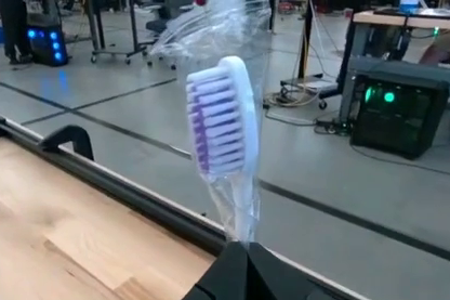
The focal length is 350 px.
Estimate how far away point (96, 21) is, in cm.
464.7
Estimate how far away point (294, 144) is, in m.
2.660
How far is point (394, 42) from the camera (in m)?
2.626
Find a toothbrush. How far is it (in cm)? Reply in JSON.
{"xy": [222, 112], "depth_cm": 10.0}
